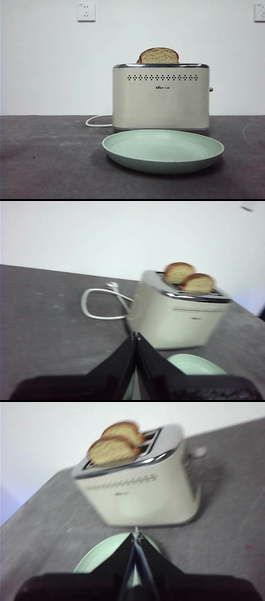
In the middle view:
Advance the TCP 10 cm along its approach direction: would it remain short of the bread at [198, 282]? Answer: Yes
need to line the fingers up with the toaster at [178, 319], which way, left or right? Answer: For the toaster at [178, 319], it's right.
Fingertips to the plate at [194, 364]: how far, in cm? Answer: 41.3 cm in a straight line.
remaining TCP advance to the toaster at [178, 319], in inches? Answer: Roughly 11.6 in.
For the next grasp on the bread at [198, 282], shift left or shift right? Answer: Right, that's it.
